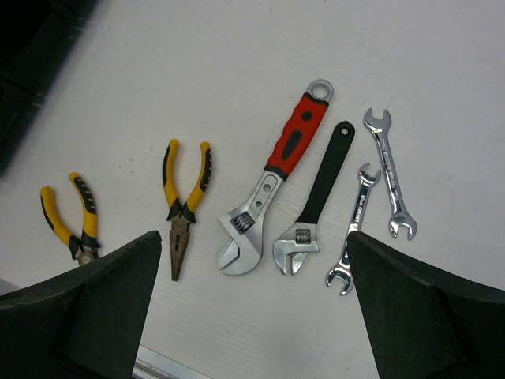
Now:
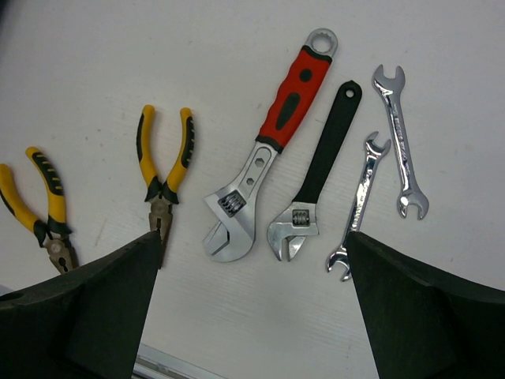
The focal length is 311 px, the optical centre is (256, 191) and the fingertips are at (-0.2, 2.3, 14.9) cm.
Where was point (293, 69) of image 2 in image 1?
[296, 111]
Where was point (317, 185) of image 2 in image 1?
[317, 208]
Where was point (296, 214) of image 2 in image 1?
[298, 233]
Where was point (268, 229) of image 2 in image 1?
[274, 246]
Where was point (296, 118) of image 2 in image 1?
[298, 150]
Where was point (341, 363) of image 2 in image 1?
[341, 375]
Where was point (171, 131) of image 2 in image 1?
[192, 161]
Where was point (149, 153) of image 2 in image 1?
[172, 178]
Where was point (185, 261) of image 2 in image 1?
[199, 275]
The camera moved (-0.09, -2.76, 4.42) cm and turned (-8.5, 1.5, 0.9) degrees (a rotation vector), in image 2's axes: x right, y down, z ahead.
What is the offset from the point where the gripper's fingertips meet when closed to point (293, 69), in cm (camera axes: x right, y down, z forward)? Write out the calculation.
Same point in image 1: (296, 111)
Lens distortion: small, but the point shifts too little to triangulate reliably
Depth by eye ≈ 30.3 cm
Right of the camera = (x − centre x) × depth ÷ focal length = (293 − 256) × 30.3 ÷ 311 = 3.6 cm
Down from the camera = (y − centre y) × depth ÷ focal length = (69 − 191) × 30.3 ÷ 311 = -11.9 cm
From the fingertips = (right, down, depth) − fingertips = (3.6, -11.9, 30.3) − (-0.2, 2.3, 14.9) = (3.8, -14.2, 15.4) cm
Would closing now pinch that exact spot? no
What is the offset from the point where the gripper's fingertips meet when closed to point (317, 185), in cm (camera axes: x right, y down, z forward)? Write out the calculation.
Same point in image 1: (317, 208)
Lens distortion: small
Without the rotation = (317, 208) rotated by (8.5, -1.5, -0.9) degrees = (309, 161)
Shift in y = 161 − 185 = -24 px
Pixels from centre = 161 − 191 = -30 px
Depth = (focal length × move down − pixels from centre × move ahead) ÷ shift = (311 × (-2.76) − (-30) × 4.42) ÷ (-24) = (-858.36 − (-132.6)) ÷ (-24) = -725.76 ÷ (-24) = 30.2 cm
Right of the camera = (x − centre x) × depth ÷ focal length = (317 − 256) × 30.2 ÷ 311 = 5.9 cm
Down from the camera = (y − centre y) × depth ÷ focal length = (185 − 191) × 30.2 ÷ 311 = -0.6 cm
From the fingertips = (right, down, depth) − fingertips = (5.9, -0.6, 30.2) − (-0.2, 2.3, 14.9) = (6.1, -2.9, 15.3) cm
Would closing now pinch that exact spot? no
